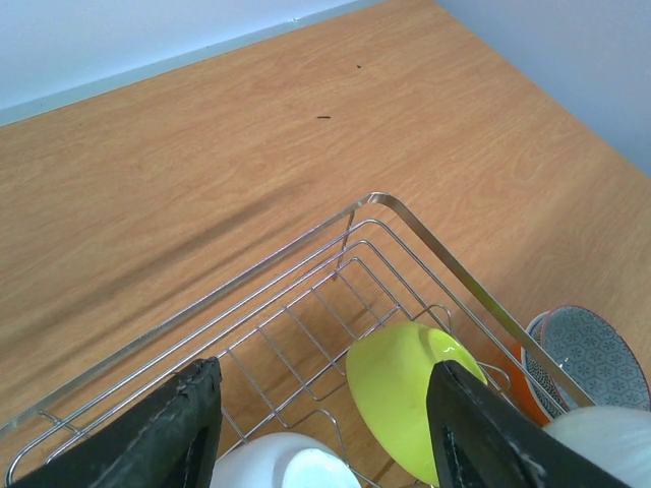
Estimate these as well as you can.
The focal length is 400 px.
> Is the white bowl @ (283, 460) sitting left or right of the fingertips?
Left
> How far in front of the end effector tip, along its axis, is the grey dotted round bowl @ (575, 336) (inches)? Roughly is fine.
9 inches
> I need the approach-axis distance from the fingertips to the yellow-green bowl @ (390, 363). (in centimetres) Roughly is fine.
12 centimetres
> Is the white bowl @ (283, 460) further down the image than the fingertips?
Yes
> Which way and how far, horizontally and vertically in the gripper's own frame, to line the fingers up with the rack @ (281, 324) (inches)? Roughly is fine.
2 inches left, 6 inches down
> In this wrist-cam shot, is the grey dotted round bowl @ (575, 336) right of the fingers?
Yes
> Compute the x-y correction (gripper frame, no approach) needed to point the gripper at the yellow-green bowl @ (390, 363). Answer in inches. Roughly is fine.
2 inches right, 4 inches down
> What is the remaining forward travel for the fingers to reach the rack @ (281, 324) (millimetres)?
225 millimetres
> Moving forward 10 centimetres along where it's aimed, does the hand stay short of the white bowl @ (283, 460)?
No
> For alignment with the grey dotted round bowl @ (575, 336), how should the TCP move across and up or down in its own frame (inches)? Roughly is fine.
9 inches right, 7 inches down
